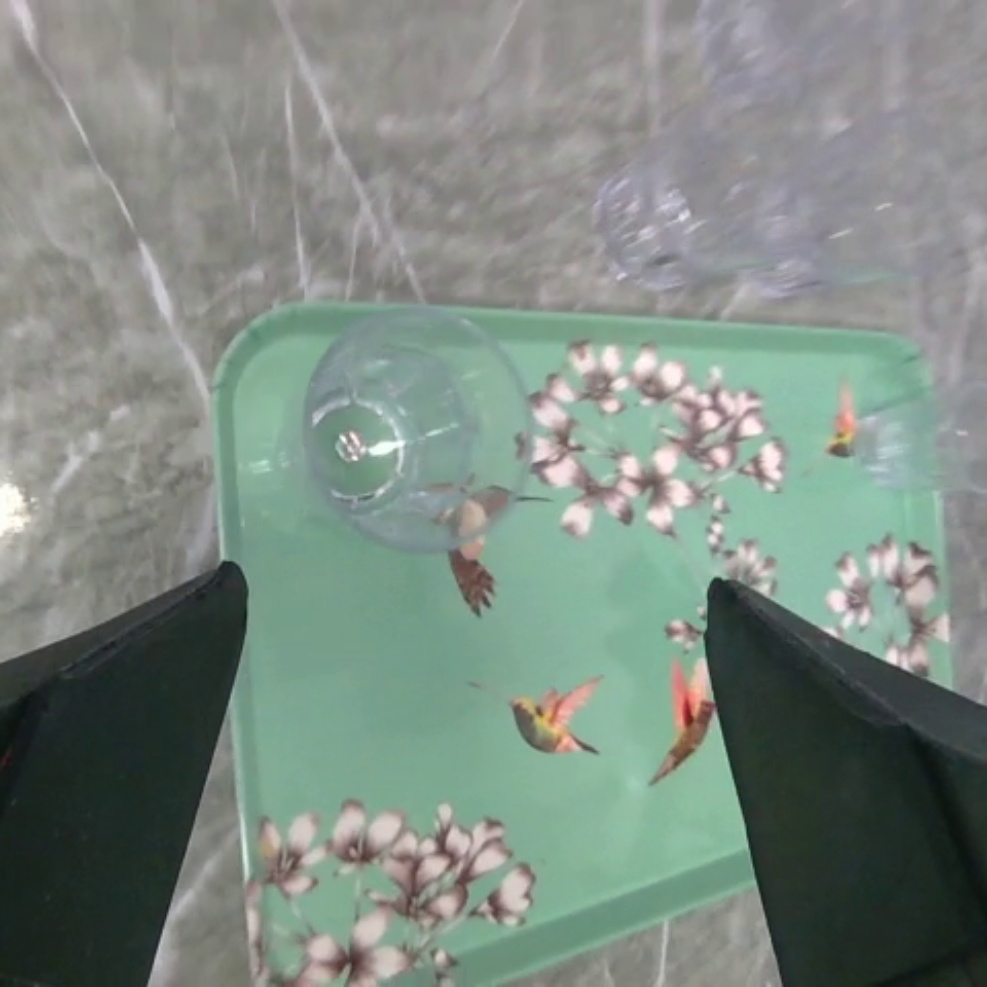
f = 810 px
Question: How far forward along the gripper's axis does the mint-green blossom-printed tray at column 422, row 848 sit relative to the gripper's fingertips? Tell me briefly.
Answer: 27 millimeters in the pointing direction.

Question: How far to the left or right of where the gripper is pointing is the mint-green blossom-printed tray at column 422, row 848? Tell me briefly.
Answer: That's 32 millimeters to the left.

